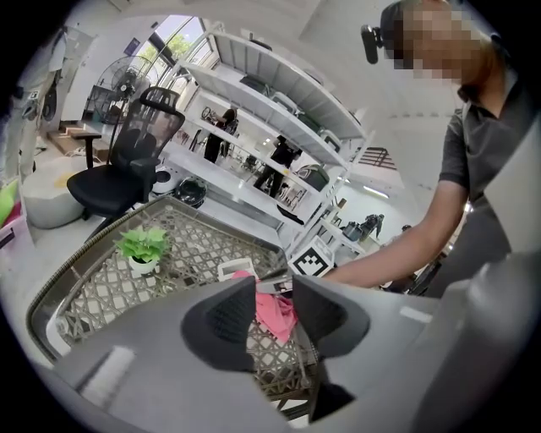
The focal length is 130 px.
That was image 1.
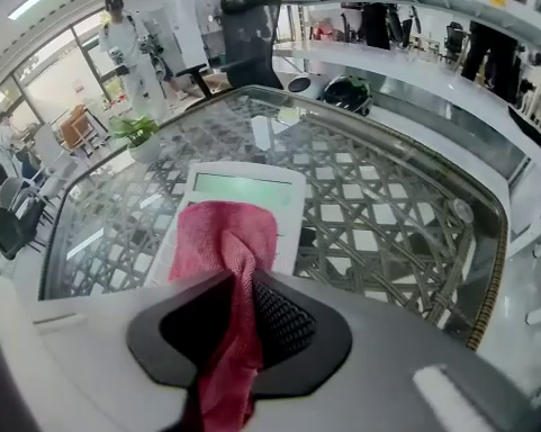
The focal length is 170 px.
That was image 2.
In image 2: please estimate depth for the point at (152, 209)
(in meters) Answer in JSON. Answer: {"result_m": 0.2}
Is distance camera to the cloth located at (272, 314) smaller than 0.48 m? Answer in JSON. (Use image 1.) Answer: {"result": true}
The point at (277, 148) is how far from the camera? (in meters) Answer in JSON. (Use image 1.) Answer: {"result_m": 2.1}
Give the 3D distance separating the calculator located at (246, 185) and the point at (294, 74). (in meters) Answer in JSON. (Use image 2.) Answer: {"result_m": 2.0}
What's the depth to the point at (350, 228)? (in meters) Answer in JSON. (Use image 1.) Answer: {"result_m": 1.8}
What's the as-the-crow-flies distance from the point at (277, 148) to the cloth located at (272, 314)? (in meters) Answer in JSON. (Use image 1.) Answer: {"result_m": 2.3}
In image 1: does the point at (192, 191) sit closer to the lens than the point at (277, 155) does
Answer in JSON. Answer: {"result": true}
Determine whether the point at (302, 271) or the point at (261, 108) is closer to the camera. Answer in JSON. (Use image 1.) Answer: {"result": "point at (302, 271)"}
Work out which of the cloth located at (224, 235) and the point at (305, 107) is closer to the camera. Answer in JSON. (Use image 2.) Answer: {"result": "cloth located at (224, 235)"}
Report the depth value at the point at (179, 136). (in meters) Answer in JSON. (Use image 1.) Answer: {"result_m": 3.6}
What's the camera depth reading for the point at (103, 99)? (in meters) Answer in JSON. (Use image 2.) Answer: {"result_m": 2.0}
